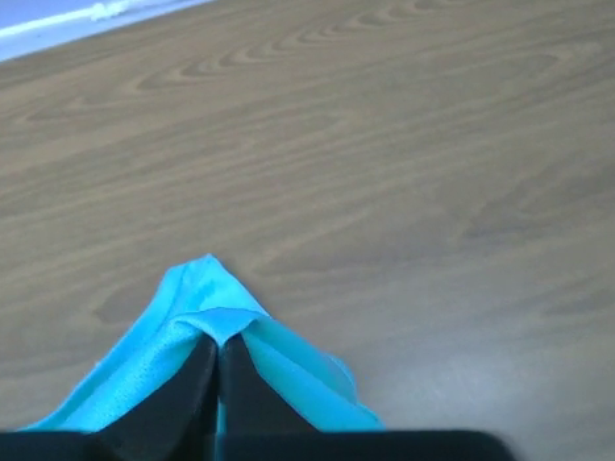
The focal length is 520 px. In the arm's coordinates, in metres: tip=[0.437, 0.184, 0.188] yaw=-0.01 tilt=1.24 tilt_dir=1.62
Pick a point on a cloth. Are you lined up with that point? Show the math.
Cloth: pixel (213, 303)
Where the gripper would land, going straight down: (280, 411)
Error right in the picture ~ -0.040 m
Error up in the picture ~ 0.068 m
Picture right, in the arm's axes = (cos(yaw), sin(yaw)) = (cos(-0.01), sin(-0.01)) = (1.000, -0.010)
Picture up, in the arm's axes = (-sin(yaw), cos(yaw)) = (0.010, 1.000)
Move = error right * picture right + error up * picture up = -0.040 * (1.000, -0.010) + 0.068 * (0.010, 1.000) = (-0.039, 0.068) m
New position = tip + move = (0.437, 0.184) + (-0.039, 0.068) = (0.398, 0.252) m
Distance to move = sqrt((-0.039)**2 + 0.068**2) = 0.078 m
Lined up (within 0.02 m)? 0.078 >= 0.02, so no
